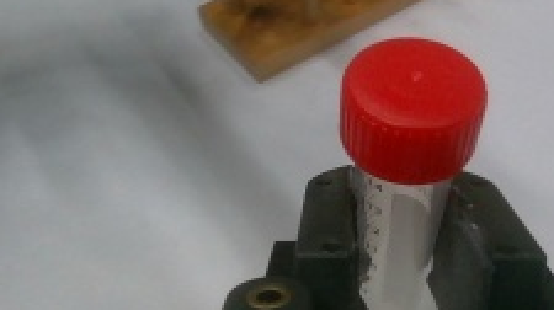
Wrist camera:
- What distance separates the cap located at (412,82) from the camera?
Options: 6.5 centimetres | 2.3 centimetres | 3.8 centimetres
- 6.5 centimetres
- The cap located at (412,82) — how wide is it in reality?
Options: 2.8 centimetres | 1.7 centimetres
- 1.7 centimetres
